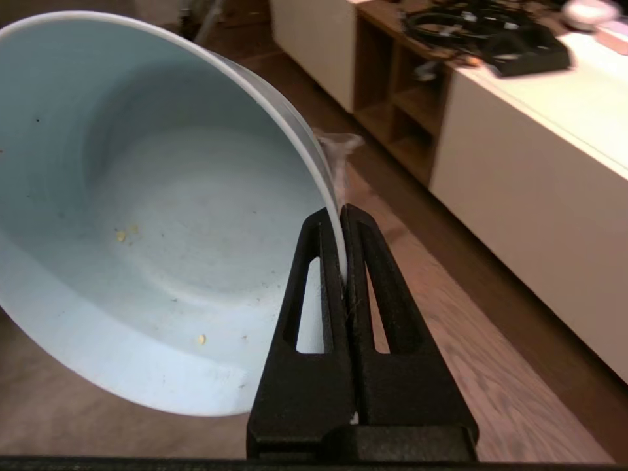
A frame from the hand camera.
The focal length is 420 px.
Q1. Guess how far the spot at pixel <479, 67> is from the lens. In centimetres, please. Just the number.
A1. 78.1

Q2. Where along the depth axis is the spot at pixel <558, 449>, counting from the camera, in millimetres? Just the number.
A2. 726

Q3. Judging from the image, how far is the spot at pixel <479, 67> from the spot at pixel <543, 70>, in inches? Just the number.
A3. 4.2

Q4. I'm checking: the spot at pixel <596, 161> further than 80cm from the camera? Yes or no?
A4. No.

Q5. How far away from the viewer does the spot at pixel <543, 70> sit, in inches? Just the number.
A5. 29.6

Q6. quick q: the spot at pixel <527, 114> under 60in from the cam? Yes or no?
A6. Yes.

